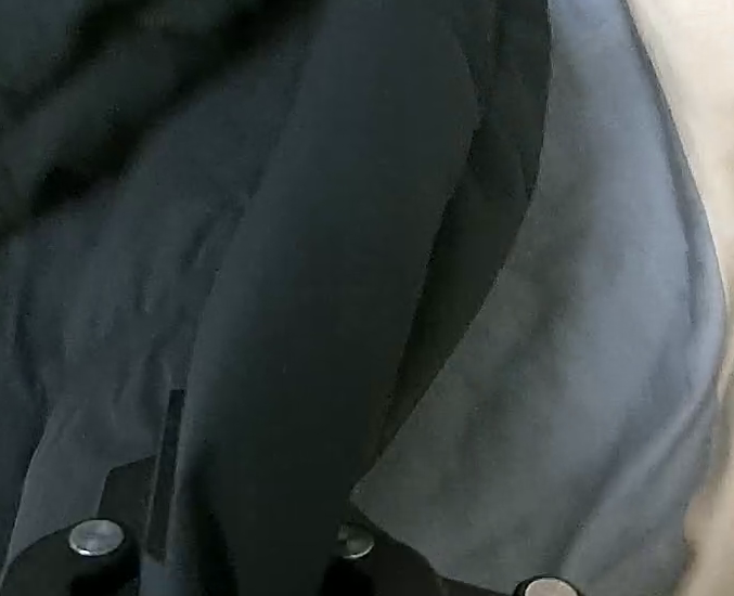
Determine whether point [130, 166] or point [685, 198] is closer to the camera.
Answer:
point [685, 198]
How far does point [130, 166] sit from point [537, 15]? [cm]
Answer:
23.6cm
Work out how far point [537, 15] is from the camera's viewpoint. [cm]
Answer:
21.7cm
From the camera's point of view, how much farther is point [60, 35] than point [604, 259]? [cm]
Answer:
8.7cm
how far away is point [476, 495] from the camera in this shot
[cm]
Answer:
20.9cm
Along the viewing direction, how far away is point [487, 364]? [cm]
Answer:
22.4cm
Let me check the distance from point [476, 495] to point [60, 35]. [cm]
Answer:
30.3cm
